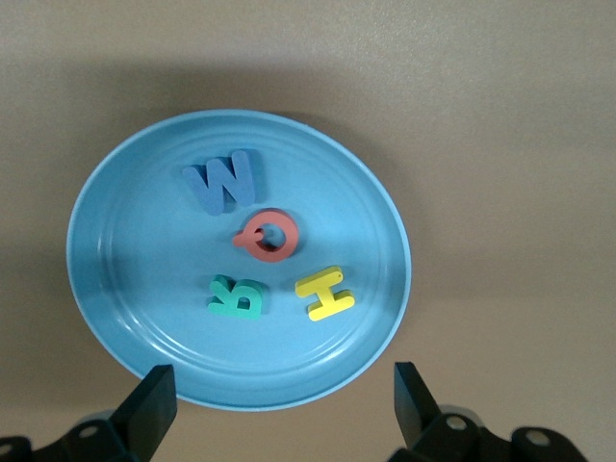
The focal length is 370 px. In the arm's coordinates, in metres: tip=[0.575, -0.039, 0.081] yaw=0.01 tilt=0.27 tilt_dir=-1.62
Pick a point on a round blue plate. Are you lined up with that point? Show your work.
Round blue plate: at (115, 317)
Spot straight below the gripper: (293, 278)
Offset right in the image ≈ -0.113 m
Offset up in the image ≈ -0.020 m
Image right, in the arm's axes = (cos(yaw), sin(yaw)) = (cos(0.01), sin(0.01)) = (1.000, 0.010)
Image up, in the arm's axes = (-sin(yaw), cos(yaw)) = (-0.010, 1.000)
Move = offset right × image right + offset up × image up = -0.113 × (1.000, 0.010) + (-0.020) × (-0.010, 1.000) = (-0.113, -0.021) m
Target = tip + move = (0.575, -0.039) + (-0.113, -0.021) = (0.462, -0.060) m
Length of the move = √((-0.113)² + (-0.021)²) = 0.115 m
Lined up (within 0.02 m)? 0.115 ≥ 0.02, so no
